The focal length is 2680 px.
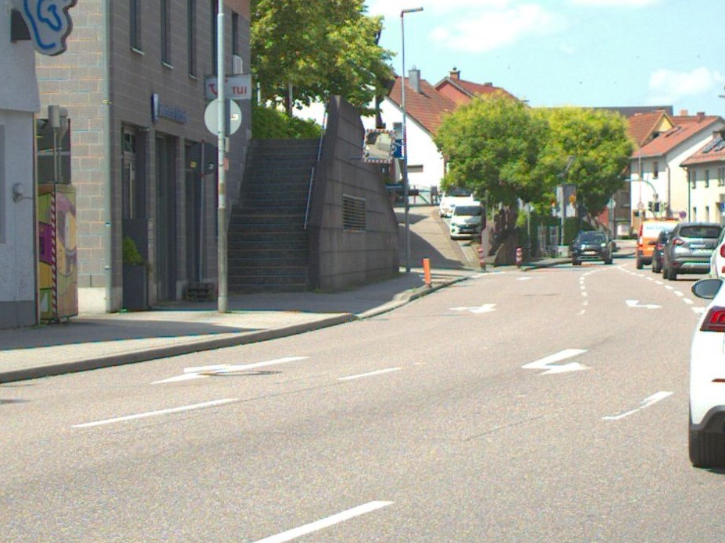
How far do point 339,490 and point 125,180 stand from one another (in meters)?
27.3

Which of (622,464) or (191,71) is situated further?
(191,71)

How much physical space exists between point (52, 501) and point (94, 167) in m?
27.9

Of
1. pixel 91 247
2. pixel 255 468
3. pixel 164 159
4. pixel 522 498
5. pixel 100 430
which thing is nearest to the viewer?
pixel 522 498

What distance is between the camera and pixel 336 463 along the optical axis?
16025mm

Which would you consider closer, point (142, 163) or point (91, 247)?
point (91, 247)

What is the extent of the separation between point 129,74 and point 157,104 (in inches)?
75.0

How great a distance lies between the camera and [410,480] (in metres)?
15.1

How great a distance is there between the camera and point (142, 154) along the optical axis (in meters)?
41.6

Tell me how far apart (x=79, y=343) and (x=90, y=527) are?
18.6m

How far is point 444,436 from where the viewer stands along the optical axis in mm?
18053

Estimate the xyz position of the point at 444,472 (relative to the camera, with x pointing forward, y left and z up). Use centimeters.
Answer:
(1553, -47, -116)

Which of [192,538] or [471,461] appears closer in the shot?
[192,538]

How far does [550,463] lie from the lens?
16093 mm

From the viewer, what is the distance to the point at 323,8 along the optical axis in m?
65.2

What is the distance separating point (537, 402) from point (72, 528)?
867 centimetres

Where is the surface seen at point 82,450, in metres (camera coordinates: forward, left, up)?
(17.04, 1.78, -1.13)

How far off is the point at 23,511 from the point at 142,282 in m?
28.1

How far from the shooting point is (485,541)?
12.4 meters

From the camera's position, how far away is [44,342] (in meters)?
31.2

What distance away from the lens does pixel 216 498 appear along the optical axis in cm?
1413

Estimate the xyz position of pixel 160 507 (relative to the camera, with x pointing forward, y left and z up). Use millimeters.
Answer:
(13694, 1035, -1201)

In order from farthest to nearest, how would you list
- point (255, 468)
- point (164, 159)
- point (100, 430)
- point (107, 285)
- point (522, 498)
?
1. point (164, 159)
2. point (107, 285)
3. point (100, 430)
4. point (255, 468)
5. point (522, 498)
